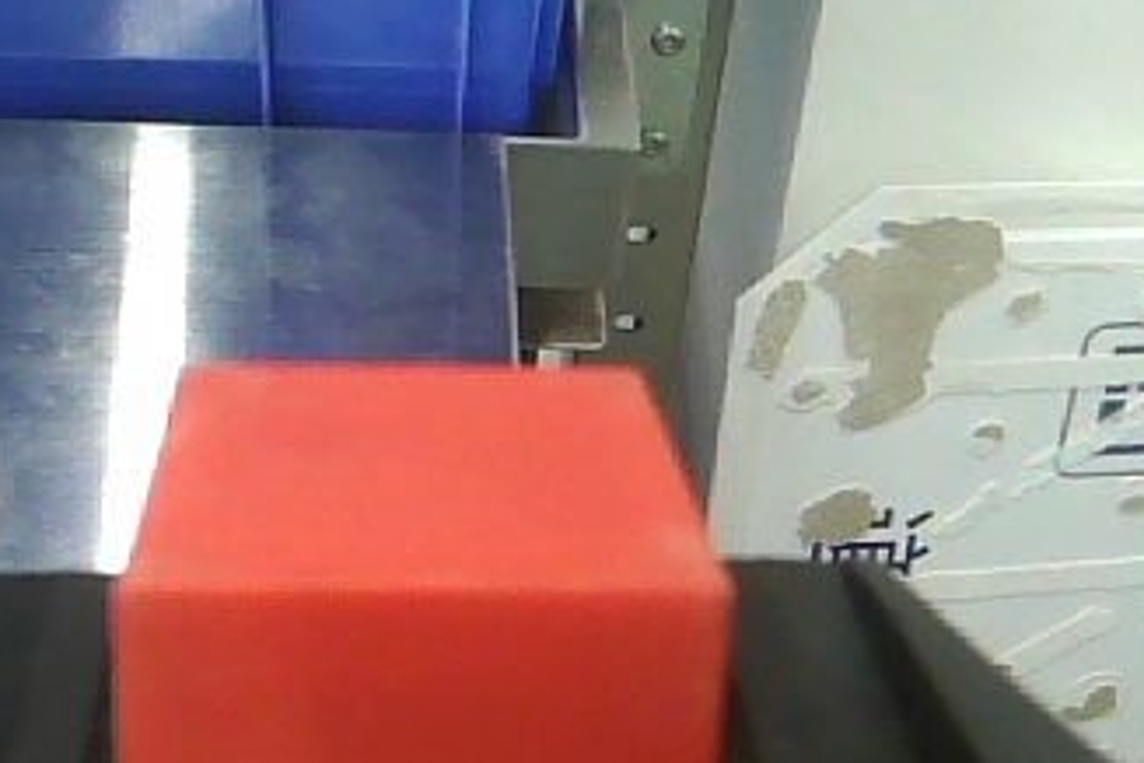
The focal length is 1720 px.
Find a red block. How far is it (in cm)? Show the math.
Position in the image: (425, 614)
Endpoints: (117, 727), (718, 727)
Span in pixels = 718 - 117 = 601 px
Actual span ≈ 3.1 cm
Depth = focal length · actual span / span in pixels = 1720 · 3.1 / 601 = 8.9 cm
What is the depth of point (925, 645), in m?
0.094
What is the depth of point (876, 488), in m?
0.911
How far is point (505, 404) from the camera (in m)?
0.112
